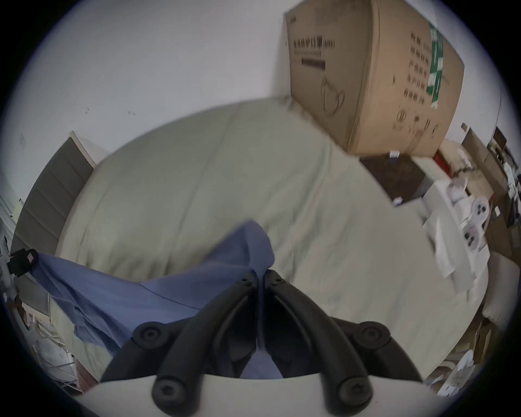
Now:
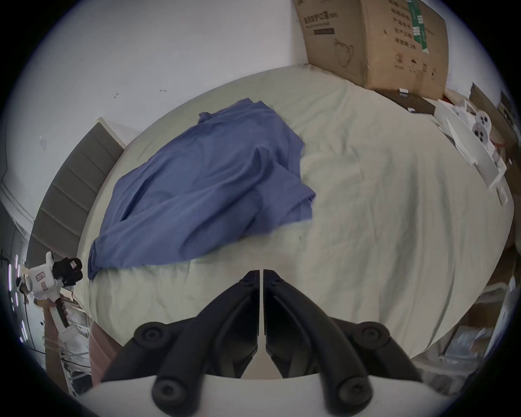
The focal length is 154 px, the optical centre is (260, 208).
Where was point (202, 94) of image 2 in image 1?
[172, 125]
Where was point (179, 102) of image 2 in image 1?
[149, 129]
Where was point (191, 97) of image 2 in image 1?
[161, 125]
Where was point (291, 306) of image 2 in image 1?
on the gripper
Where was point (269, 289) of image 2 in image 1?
on the gripper
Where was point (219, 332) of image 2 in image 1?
on the gripper
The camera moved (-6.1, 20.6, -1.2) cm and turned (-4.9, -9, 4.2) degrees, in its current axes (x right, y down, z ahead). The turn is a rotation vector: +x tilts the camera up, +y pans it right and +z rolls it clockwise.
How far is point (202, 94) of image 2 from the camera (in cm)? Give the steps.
Same point in image 1: (172, 125)
Lens distortion: too large to triangulate
Estimated depth ≈ 73.1 cm
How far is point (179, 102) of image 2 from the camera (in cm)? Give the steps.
Same point in image 1: (149, 129)
Lens distortion: too large to triangulate
Estimated depth ≈ 78.0 cm
